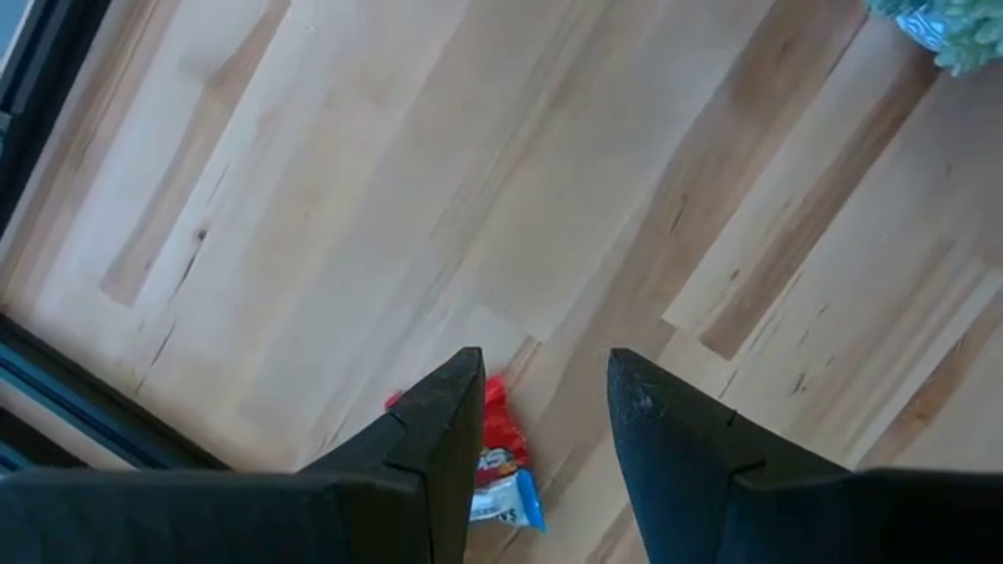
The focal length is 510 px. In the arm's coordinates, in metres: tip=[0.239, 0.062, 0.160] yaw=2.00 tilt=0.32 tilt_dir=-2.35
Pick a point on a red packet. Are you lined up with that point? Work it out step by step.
Red packet: pixel (499, 431)
Going straight down, the gripper lands at: (561, 304)
Offset right in the picture ≈ -0.033 m
Offset up in the picture ≈ -0.067 m
Picture right, in the arm's axes = (cos(yaw), sin(yaw)) = (cos(2.00), sin(2.00)) = (-0.416, 0.909)
Picture up, in the arm's axes = (-sin(yaw), cos(yaw)) = (-0.909, -0.416)
Move = offset right × picture right + offset up × picture up = -0.033 × (-0.416, 0.909) + (-0.067) × (-0.909, -0.416) = (0.075, -0.002) m
Target = tip + move = (0.239, 0.062) + (0.075, -0.002) = (0.314, 0.060) m
Distance to move = √(0.075² + (-0.002)²) = 0.075 m
Lined up (within 0.02 m)? 0.075 ≥ 0.02, so no
